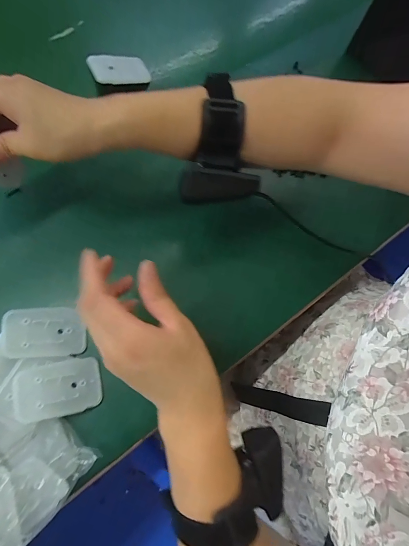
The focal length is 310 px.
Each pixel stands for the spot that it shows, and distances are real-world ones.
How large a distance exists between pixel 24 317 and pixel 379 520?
0.960ft

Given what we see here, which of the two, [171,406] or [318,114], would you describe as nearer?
[171,406]

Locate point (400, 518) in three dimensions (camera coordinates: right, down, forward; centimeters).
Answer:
(9.9, 12.4, 15.4)

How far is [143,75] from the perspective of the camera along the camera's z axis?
0.380m

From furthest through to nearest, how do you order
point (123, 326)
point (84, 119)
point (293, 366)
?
1. point (293, 366)
2. point (84, 119)
3. point (123, 326)

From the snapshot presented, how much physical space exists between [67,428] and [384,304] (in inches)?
11.28

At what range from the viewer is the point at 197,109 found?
24.0cm

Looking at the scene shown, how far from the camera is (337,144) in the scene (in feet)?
0.840

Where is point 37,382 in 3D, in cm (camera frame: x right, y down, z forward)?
(-14.3, 9.3, 25.9)

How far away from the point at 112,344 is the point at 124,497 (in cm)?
40.9

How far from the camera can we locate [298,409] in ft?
1.038

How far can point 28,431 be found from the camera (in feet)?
0.816

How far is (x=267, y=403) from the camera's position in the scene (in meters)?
0.355

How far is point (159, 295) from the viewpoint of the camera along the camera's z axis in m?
0.228

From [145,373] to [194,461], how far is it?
0.222 feet

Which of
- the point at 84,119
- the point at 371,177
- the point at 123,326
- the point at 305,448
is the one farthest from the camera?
the point at 305,448

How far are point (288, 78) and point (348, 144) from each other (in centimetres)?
7.2

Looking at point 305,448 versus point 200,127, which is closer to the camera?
point 200,127

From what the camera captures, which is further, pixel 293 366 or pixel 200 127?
pixel 293 366

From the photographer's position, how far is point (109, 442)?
0.928ft

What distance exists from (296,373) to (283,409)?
1.63 inches

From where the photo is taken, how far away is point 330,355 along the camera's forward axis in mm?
325

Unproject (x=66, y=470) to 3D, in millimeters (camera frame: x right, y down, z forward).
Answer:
(-113, 162, 249)
